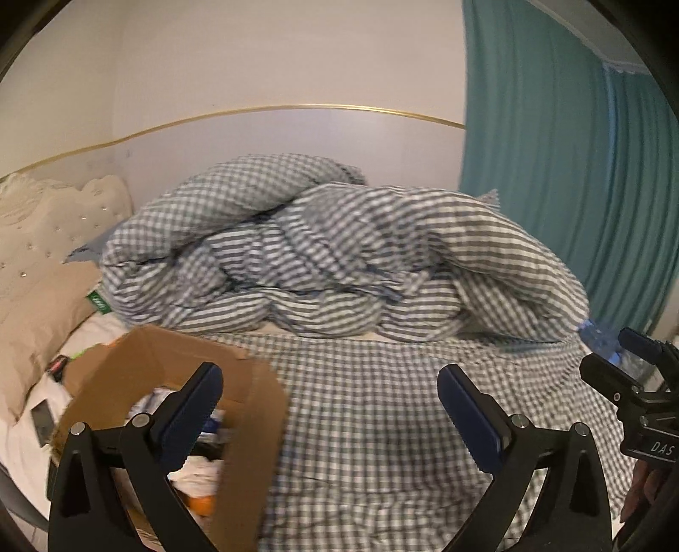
How far does the camera sit from point (296,508)? 10.5 inches
how far away is point (178,341) from the camera in this shot 14.3 inches
which is deeper point (285,423) or point (434,184) point (434,184)
how far is point (285,423) from point (338,368) in real life 6.4 inches
Along the viewing direction, how far away is point (376,156)? 46.5 inches
